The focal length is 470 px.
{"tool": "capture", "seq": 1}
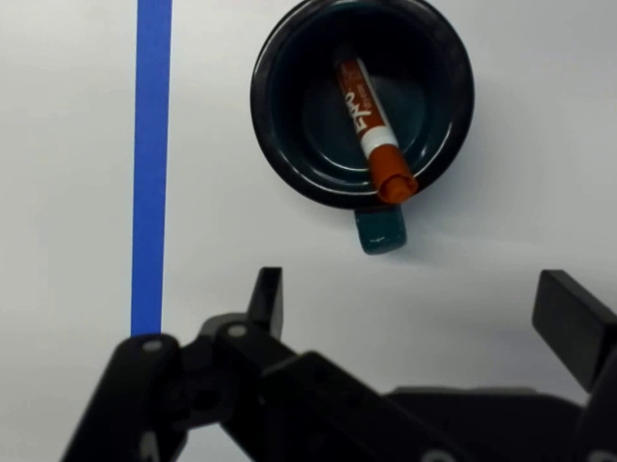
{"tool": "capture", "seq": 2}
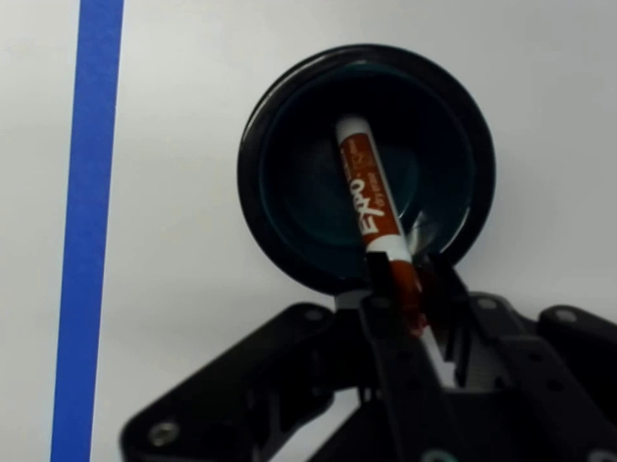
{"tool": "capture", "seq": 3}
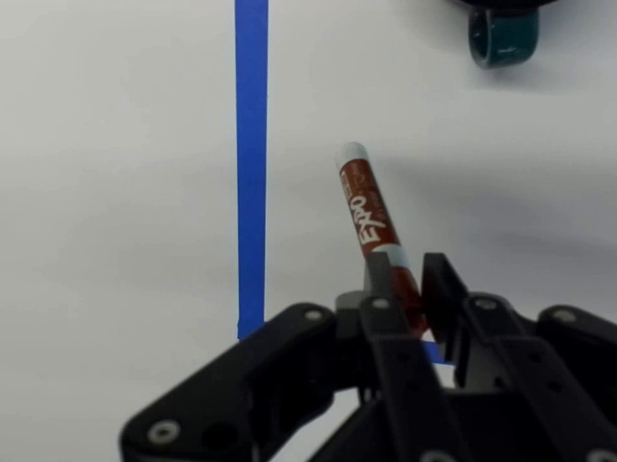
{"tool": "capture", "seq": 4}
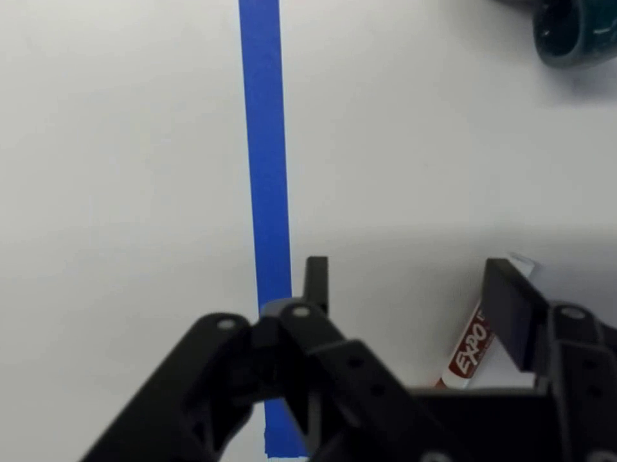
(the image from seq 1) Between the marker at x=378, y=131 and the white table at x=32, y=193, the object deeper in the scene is the white table.
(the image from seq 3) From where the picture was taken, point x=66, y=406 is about 52.9 centimetres away.
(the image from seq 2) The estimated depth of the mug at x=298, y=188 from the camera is 24.4 centimetres.
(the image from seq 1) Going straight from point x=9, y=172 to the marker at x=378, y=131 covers 27.4 centimetres.
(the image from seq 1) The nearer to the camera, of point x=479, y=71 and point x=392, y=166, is point x=392, y=166.
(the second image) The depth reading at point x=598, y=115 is 27.1 centimetres.
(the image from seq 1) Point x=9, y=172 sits 34.2 centimetres from the camera.
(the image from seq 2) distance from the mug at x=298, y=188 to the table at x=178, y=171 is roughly 7.5 centimetres
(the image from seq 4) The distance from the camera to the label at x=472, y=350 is 29.5 centimetres.
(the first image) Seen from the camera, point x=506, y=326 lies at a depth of 32.0 centimetres.
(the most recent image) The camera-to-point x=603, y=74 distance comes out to 24.3 centimetres.
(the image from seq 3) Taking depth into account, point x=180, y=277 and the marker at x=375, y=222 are 28.1 centimetres apart.
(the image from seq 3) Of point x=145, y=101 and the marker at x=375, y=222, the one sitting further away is point x=145, y=101.
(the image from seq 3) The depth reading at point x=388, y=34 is 31.9 centimetres.
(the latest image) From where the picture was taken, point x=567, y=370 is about 9.2 centimetres away.
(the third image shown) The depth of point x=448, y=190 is 36.0 centimetres.
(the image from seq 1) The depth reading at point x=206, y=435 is 36.5 centimetres.
